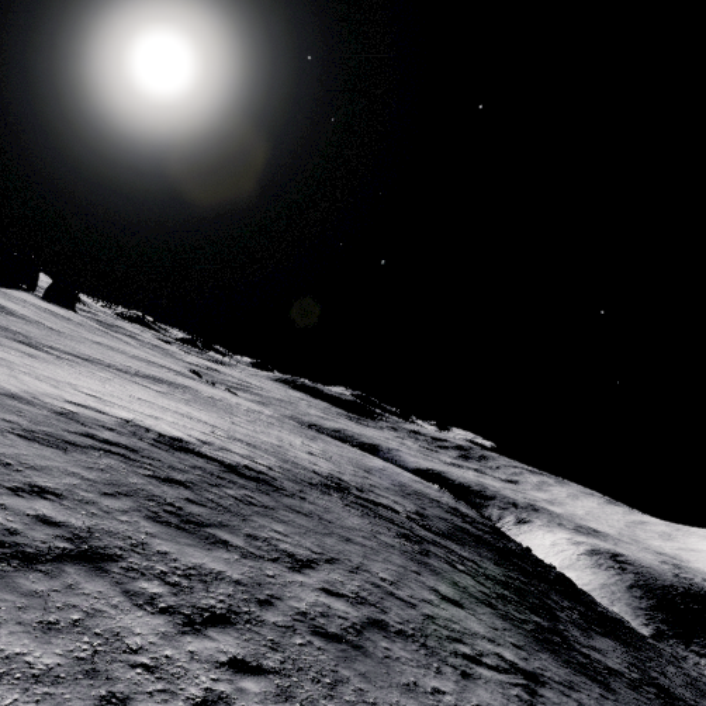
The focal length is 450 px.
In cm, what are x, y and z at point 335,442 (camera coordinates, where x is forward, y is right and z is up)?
(4187, -171, -875)

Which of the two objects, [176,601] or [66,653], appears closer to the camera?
[66,653]

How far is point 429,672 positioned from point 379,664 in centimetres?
142

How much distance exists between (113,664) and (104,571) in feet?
6.53

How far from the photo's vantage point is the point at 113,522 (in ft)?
26.9

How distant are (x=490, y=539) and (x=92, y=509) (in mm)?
26570

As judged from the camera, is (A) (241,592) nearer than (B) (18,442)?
Yes

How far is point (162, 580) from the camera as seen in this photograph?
23.2ft

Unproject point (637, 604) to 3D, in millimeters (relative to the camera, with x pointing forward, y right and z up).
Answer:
(72187, 46504, -41642)

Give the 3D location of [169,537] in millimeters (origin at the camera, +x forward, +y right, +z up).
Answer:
(8639, -3657, -3741)

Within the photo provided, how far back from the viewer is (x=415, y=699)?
7.27 metres

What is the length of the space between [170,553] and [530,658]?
11.0 metres

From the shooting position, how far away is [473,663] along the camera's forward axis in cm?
1009

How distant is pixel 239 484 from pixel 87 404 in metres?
6.79

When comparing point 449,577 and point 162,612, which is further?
point 449,577

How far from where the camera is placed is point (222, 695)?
5.21 metres

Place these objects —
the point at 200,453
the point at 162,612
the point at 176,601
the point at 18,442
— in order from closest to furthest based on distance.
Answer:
1. the point at 162,612
2. the point at 176,601
3. the point at 18,442
4. the point at 200,453

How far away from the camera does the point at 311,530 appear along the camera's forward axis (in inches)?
530

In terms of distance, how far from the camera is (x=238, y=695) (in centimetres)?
533

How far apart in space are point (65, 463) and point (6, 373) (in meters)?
8.78

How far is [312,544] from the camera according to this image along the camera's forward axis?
40.4 ft

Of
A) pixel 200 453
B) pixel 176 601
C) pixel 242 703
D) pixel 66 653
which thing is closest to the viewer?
pixel 66 653

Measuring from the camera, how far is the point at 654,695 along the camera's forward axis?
16702 mm
